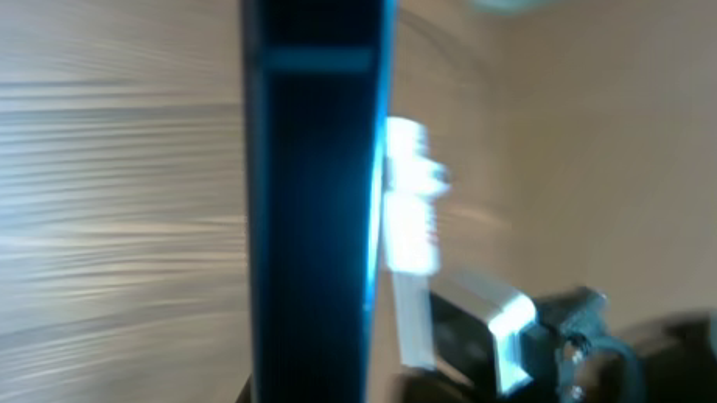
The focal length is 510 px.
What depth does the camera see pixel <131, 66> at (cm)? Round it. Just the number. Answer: 41
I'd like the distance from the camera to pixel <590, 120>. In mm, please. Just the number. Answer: 917
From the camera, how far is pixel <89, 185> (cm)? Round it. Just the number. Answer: 37
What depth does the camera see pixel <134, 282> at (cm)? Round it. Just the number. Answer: 39
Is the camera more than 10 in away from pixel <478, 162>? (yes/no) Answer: Yes.
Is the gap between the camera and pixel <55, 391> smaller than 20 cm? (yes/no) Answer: No.
